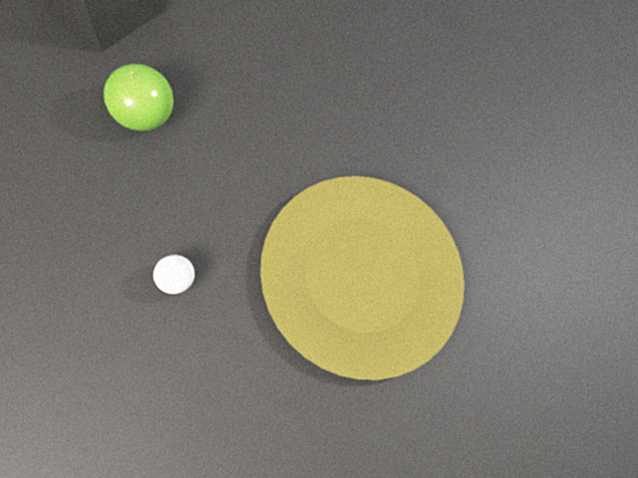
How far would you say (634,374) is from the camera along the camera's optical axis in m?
0.560

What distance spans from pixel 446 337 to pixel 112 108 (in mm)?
443

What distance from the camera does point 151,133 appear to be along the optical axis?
55.4 cm

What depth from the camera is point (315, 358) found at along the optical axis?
19.13 inches

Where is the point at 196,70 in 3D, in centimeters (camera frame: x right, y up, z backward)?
(-15.5, 21.4, -59.4)

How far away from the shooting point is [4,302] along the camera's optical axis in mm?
466

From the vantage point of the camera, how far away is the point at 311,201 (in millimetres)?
547

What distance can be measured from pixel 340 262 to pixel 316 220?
56 millimetres

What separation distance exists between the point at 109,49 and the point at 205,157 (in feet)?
0.618

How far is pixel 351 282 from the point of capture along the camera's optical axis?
1.745ft

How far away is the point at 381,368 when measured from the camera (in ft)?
1.625

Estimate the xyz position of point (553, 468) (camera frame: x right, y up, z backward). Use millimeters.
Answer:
(258, -253, -506)

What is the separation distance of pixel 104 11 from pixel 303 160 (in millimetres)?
282

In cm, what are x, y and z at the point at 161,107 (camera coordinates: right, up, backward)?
(-17.2, 14.5, -51.5)

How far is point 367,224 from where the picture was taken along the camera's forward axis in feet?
1.836

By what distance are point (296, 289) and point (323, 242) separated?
0.066 meters

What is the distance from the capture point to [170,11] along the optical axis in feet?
2.024

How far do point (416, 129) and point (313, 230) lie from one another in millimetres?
211
